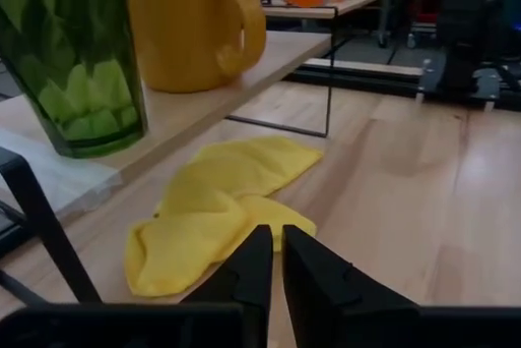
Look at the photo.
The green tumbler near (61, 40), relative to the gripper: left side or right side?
With the gripper as reference, the green tumbler near (61, 40) sits to the left.
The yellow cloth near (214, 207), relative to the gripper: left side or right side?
With the gripper as reference, the yellow cloth near (214, 207) sits to the left.
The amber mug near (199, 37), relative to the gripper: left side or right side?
With the gripper as reference, the amber mug near (199, 37) sits to the left.
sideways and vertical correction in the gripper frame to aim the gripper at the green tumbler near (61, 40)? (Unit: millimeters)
The alignment correction needed for the green tumbler near (61, 40) in the gripper's frame is 108 mm left and 69 mm up.
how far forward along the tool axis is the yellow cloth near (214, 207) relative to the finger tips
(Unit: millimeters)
Moving straight along its axis, the tool tip reaches the level of the yellow cloth near (214, 207) after 188 mm.
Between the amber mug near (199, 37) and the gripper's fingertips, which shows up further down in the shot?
The gripper's fingertips are further down in the shot.
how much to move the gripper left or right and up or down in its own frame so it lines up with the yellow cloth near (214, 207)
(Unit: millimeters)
To center the yellow cloth near (214, 207) on the tool axis, the gripper moves 46 mm left and 68 mm down.
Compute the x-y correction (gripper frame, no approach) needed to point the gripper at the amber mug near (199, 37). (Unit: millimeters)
In the gripper's frame, pointing the fingers straight at the amber mug near (199, 37) calls for a shift of 52 mm left and 78 mm up.
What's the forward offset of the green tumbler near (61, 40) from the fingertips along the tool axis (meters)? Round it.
Along the gripper's pointing direction, the green tumbler near (61, 40) lies ahead of the fingertips by 0.09 m.
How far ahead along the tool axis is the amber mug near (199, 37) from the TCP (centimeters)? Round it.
The remaining forward travel before the fingers are even with the amber mug near (199, 37) is 18 cm.
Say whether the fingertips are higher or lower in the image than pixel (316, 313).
In the image, the fingertips appear higher than pixel (316, 313).
